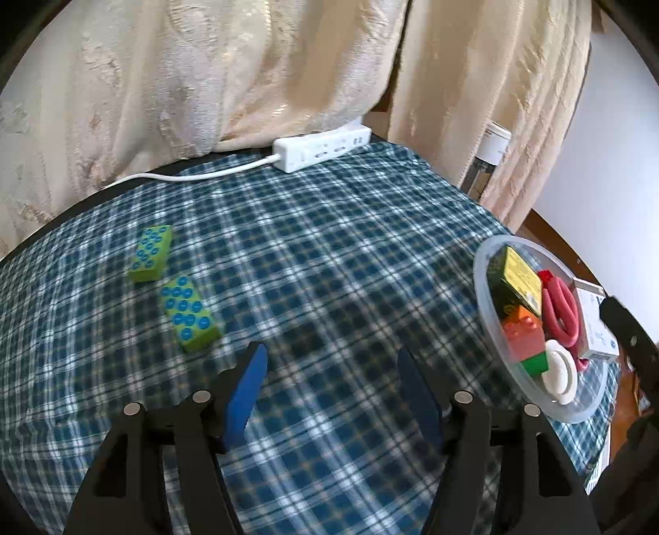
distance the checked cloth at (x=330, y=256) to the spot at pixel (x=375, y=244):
1.9 in.
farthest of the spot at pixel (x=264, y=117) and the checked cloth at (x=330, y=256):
The spot at pixel (x=264, y=117).
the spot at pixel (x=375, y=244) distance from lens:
9.8 in.
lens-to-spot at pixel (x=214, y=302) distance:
7.3 in.
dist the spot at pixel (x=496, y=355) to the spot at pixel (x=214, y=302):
8.8 in.
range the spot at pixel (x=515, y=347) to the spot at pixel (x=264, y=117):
16.6 in.
